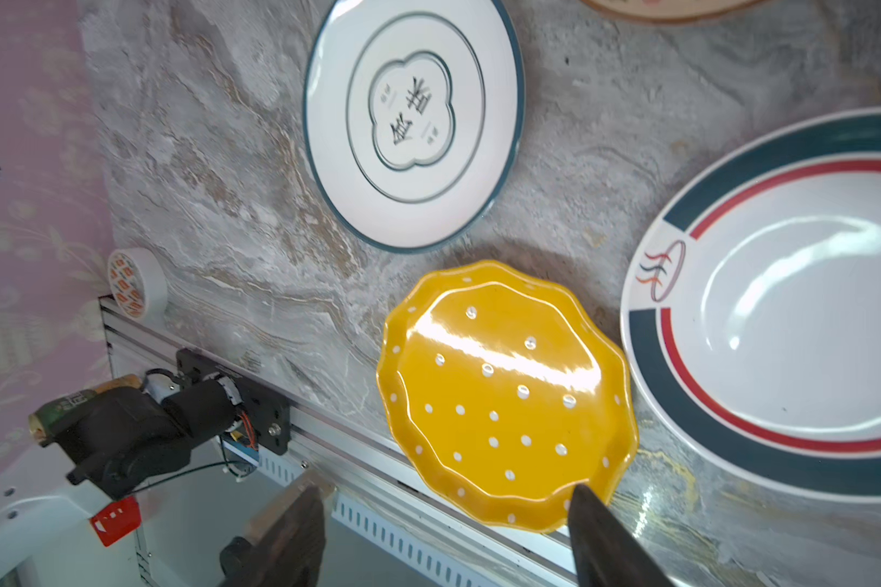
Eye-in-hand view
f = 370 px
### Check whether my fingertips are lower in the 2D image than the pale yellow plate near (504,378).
Yes

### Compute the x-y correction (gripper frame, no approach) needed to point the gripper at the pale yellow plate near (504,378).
Right 4.7 centimetres; down 8.7 centimetres

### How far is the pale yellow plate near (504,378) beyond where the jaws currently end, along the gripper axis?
16.5 centimetres

